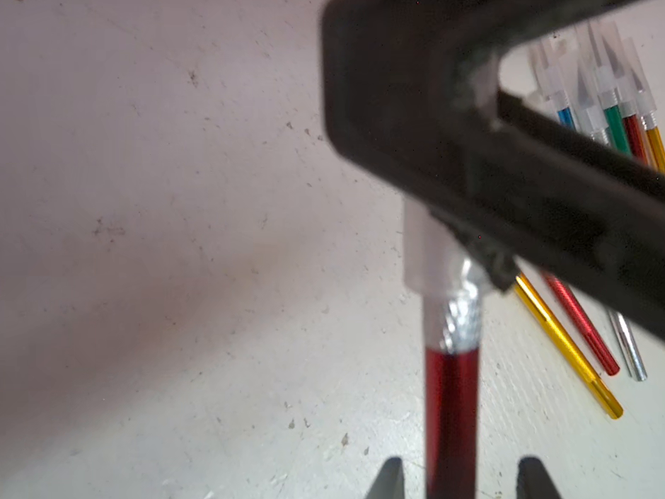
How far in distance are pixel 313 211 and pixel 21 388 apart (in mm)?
91

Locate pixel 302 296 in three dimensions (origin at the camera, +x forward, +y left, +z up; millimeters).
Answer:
(177, 8, -15)

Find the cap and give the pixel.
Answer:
[425,255]

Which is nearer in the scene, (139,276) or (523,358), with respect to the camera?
(139,276)

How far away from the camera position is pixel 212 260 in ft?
0.559

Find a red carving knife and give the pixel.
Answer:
[453,426]

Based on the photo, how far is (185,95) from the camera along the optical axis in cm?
17.0

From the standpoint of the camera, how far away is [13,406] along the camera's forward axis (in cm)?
15.7

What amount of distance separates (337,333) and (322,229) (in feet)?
0.117

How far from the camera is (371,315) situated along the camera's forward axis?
0.602 feet

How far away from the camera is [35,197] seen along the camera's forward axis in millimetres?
159

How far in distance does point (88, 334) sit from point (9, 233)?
3.2cm

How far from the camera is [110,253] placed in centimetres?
16.3

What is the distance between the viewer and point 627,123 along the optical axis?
0.218 m

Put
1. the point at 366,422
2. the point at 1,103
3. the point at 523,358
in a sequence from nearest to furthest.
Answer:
the point at 1,103
the point at 366,422
the point at 523,358

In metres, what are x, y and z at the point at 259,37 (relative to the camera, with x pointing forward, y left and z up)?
(0.176, 0.024, 0.071)

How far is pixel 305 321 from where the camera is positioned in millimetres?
177

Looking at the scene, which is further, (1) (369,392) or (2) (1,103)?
(1) (369,392)

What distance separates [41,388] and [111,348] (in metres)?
0.017
